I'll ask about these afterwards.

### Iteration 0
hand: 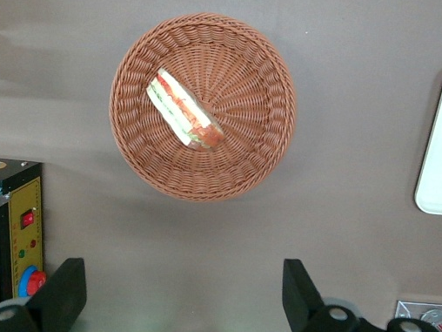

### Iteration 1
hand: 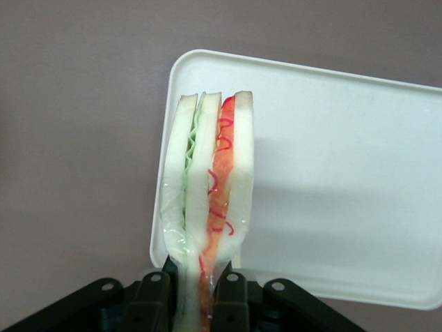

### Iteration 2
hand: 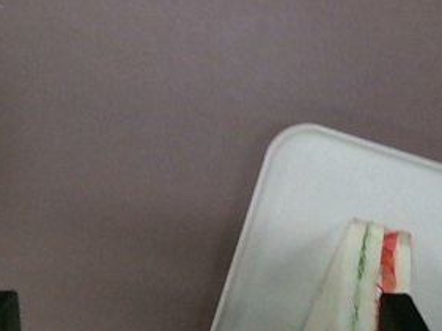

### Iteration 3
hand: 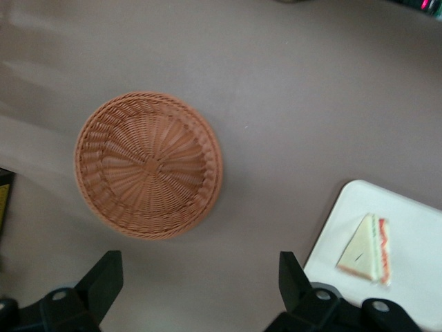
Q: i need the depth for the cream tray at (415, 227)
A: 58.7 centimetres
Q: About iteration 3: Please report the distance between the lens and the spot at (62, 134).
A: 57.2 centimetres
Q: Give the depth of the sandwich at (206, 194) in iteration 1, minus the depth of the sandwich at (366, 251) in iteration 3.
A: -45.6 centimetres
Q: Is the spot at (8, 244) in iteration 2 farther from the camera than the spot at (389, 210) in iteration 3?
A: no
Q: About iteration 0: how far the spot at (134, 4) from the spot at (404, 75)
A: 46.5 centimetres
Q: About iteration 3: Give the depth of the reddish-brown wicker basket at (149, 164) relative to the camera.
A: 57.0 centimetres
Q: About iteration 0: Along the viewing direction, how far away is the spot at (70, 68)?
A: 56.5 centimetres
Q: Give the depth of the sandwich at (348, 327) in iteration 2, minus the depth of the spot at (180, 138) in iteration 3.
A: -8.3 centimetres
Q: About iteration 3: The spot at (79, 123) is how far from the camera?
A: 56.7 centimetres
